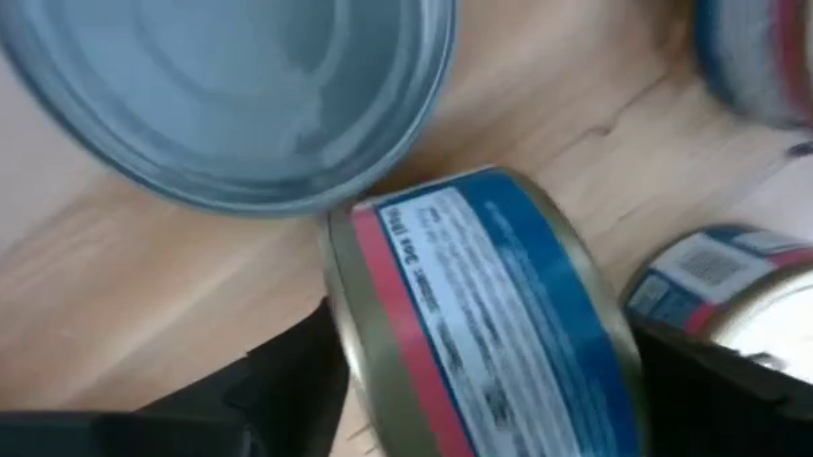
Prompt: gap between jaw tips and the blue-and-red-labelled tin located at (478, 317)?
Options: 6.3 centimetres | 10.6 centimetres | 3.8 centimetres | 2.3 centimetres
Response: 3.8 centimetres

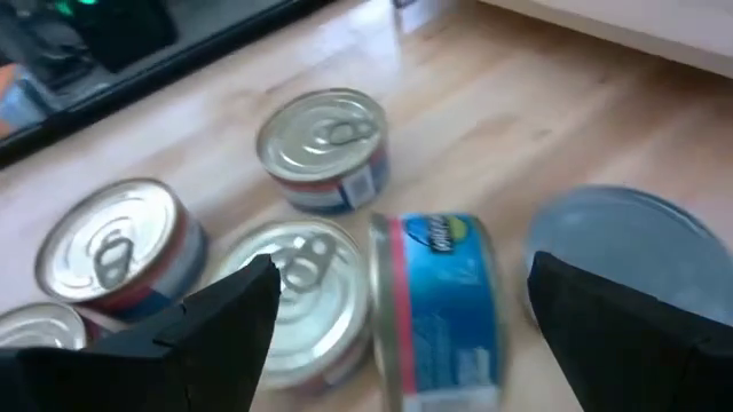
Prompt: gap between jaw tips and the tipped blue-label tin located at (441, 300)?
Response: 2.9 centimetres.

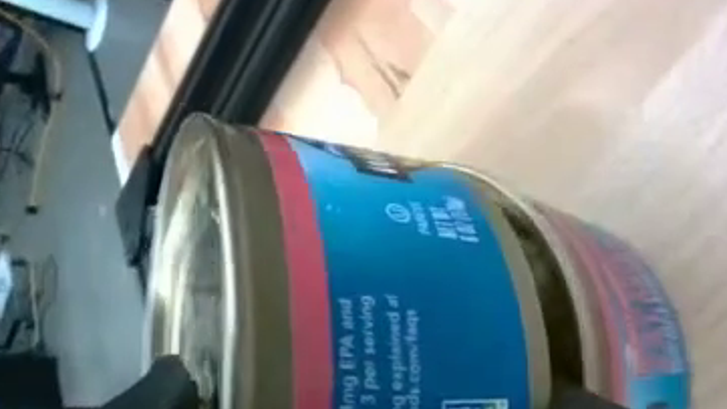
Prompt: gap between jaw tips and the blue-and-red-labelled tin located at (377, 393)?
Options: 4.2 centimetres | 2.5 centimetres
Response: 2.5 centimetres

